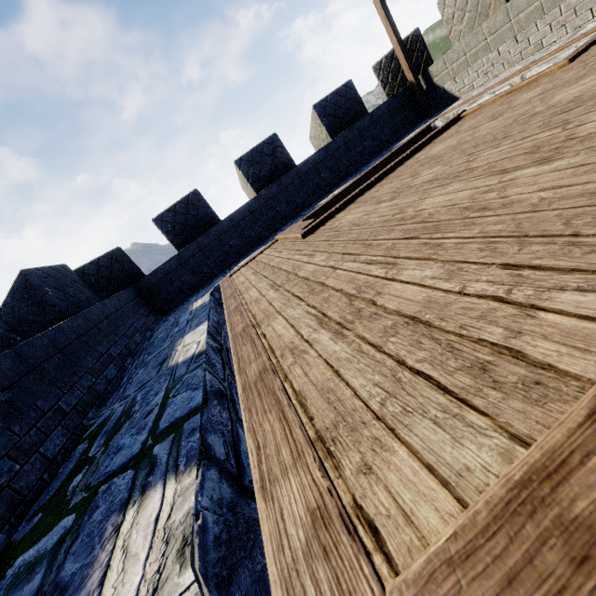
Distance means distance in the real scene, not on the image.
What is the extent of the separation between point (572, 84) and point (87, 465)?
4.93 metres

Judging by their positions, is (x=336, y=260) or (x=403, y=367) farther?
(x=336, y=260)

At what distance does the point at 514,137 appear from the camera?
236cm

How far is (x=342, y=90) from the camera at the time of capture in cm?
793

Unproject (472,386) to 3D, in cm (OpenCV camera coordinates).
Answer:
(48, 24, 81)

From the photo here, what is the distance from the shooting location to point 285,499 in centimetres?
83

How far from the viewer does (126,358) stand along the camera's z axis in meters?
4.56

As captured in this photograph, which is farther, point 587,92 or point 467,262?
point 587,92

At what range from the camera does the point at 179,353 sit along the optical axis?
320cm

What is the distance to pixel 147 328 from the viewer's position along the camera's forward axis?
614 centimetres

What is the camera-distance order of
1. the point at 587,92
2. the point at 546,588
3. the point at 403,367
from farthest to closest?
the point at 587,92
the point at 403,367
the point at 546,588

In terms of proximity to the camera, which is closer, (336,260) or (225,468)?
(225,468)

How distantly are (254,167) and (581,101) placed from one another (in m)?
6.68

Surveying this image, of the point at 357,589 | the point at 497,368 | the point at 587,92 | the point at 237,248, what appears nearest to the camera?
the point at 357,589

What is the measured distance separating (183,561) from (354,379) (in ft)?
2.57

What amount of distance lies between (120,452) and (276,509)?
5.28 feet

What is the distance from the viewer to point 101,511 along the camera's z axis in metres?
1.45

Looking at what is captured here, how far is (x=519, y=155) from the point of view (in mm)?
1979

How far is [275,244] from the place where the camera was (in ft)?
19.2

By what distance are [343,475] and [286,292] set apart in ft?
6.22

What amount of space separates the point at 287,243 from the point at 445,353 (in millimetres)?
4229

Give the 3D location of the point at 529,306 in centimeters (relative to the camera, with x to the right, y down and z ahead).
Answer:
(72, 3, 93)

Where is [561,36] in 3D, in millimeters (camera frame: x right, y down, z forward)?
(4518, -4486, 5117)
